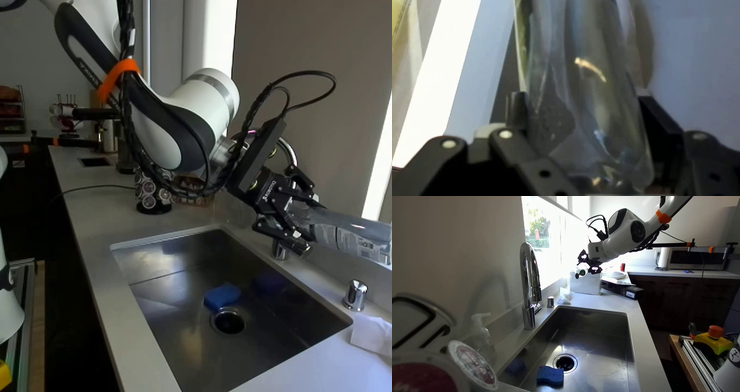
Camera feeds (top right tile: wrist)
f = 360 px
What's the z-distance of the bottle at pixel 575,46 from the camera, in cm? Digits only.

16.1

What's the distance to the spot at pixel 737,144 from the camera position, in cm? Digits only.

36.9

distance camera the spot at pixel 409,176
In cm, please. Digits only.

9.7

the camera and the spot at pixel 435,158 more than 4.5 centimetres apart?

yes

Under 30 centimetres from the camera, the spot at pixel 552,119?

yes

